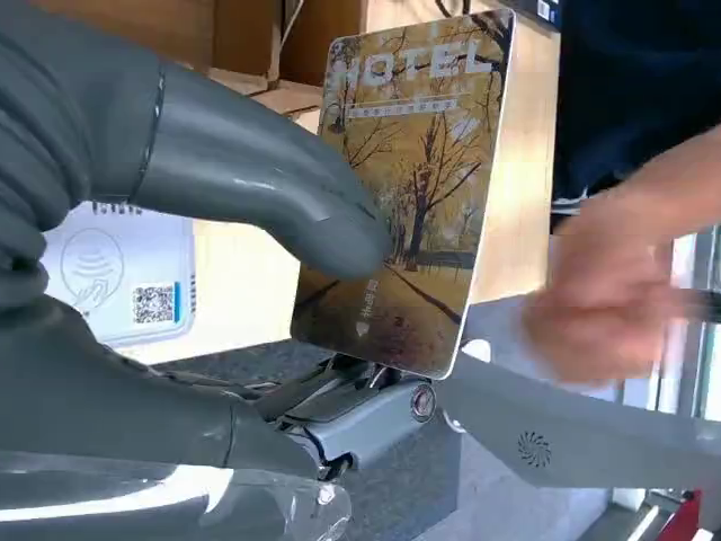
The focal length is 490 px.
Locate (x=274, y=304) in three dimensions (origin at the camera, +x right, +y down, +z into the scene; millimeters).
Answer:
(-59, 24, 339)

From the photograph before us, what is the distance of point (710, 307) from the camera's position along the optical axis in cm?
303.3

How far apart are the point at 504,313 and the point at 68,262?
1.920 metres

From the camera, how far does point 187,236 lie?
0.865 ft

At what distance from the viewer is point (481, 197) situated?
10.9 centimetres

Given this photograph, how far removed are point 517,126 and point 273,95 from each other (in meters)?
0.408

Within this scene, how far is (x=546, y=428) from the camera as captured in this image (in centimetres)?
116.5

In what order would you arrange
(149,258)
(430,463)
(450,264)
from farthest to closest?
1. (430,463)
2. (149,258)
3. (450,264)

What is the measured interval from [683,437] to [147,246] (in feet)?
3.751

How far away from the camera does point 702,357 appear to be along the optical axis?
3.315 metres

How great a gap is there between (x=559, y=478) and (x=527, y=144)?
2.986ft

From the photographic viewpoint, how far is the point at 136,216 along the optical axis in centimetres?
24.5

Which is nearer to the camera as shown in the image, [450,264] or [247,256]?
[450,264]

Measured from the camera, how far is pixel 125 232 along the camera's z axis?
24.1 centimetres

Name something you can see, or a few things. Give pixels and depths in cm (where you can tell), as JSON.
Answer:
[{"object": "QR code", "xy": [154, 304], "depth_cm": 25.5}, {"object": "card", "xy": [418, 180]}]

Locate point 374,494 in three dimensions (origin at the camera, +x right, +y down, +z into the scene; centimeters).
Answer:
(4.7, 72.8, 157.3)

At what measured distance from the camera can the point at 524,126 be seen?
1.780 ft

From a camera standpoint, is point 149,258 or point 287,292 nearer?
point 149,258
